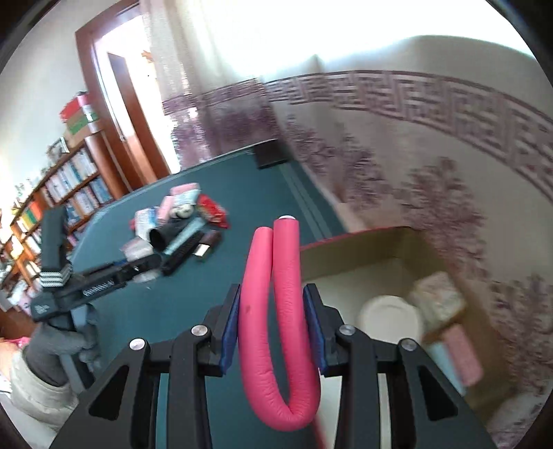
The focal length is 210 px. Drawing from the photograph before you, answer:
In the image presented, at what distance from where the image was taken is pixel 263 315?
0.10 m

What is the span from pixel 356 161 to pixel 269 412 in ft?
0.93

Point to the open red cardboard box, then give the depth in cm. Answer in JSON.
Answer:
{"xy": [363, 249], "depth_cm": 23.4}

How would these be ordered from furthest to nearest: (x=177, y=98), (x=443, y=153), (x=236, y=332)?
(x=177, y=98) > (x=443, y=153) > (x=236, y=332)

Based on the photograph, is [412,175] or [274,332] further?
[274,332]

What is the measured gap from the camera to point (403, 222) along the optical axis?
230 mm

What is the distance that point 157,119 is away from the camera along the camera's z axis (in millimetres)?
2146

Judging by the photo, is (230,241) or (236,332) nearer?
(236,332)

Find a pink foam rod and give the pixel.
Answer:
(276, 311)

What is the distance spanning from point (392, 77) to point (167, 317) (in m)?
0.39

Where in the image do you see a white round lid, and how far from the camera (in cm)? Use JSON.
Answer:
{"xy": [390, 317], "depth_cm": 17.5}

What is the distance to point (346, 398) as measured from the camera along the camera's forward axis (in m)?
0.05

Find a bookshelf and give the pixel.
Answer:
(49, 203)

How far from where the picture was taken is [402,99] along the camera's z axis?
13.3cm

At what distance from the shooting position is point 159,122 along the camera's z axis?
7.363 ft

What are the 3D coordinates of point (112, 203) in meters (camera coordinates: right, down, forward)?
(-0.616, -0.124, 0.640)

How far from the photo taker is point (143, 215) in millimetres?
411

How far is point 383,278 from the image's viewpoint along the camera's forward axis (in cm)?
23.4

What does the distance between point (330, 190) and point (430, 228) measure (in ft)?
0.74

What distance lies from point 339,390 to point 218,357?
15.5cm

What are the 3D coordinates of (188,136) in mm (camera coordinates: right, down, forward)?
(-274, -323, 600)
